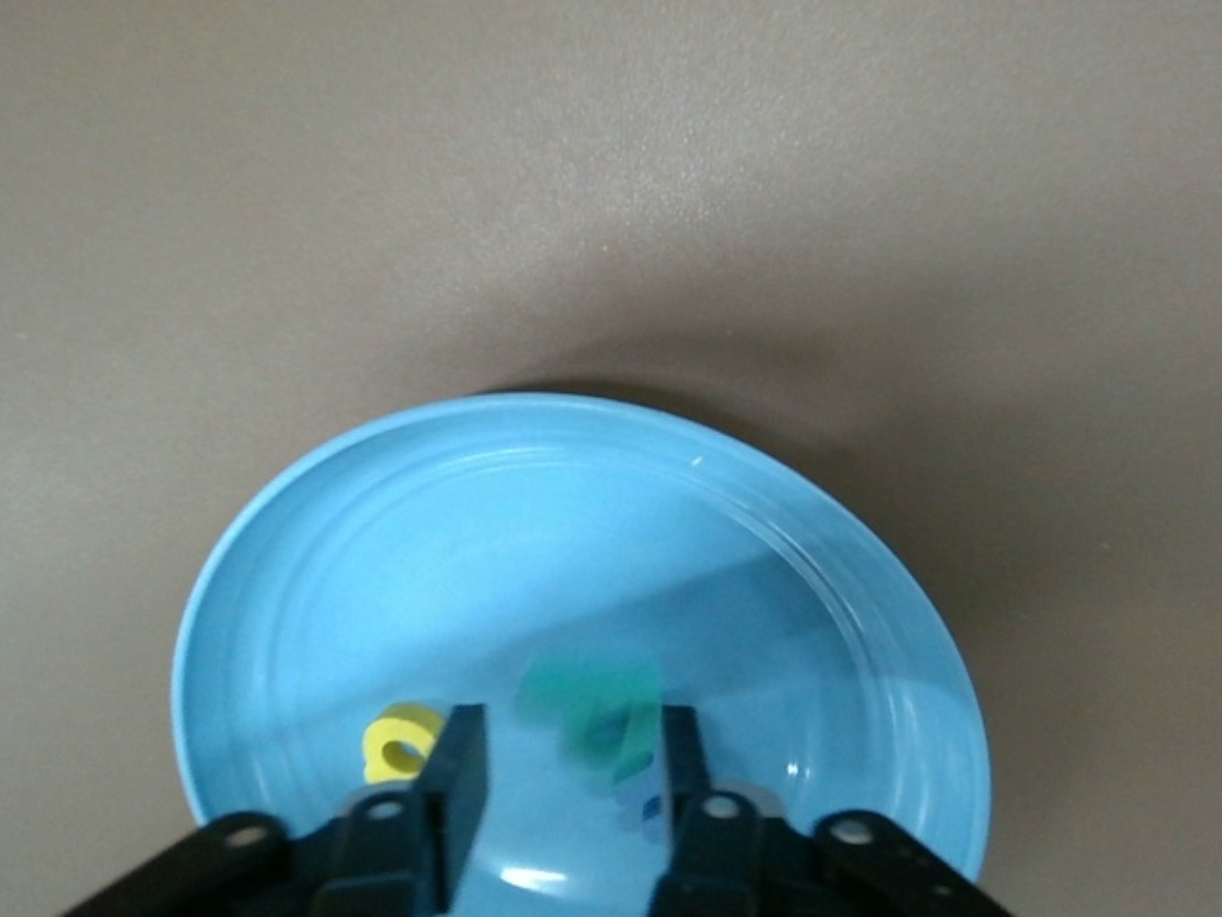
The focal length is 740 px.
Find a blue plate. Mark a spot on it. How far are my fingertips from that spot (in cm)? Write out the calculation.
Where the fingertips would meet: pixel (570, 746), depth ≈ 16.4 cm
Blue plate: pixel (464, 539), depth ≈ 18.2 cm
Forward = object depth - fingertip depth = 18.2 - 16.4 = 1.8 cm
Right of the fingertips ≈ -2.7 cm
Down from the fingertips ≈ -4.4 cm
Straight-line distance = sqrt(forward^2 + right^2 + down^2) = sqrt(1.8^2 + (-2.7)^2 + (-4.4)^2) = 5.5 cm
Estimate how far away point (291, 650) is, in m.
0.193
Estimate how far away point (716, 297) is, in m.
0.165
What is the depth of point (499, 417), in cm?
15.6
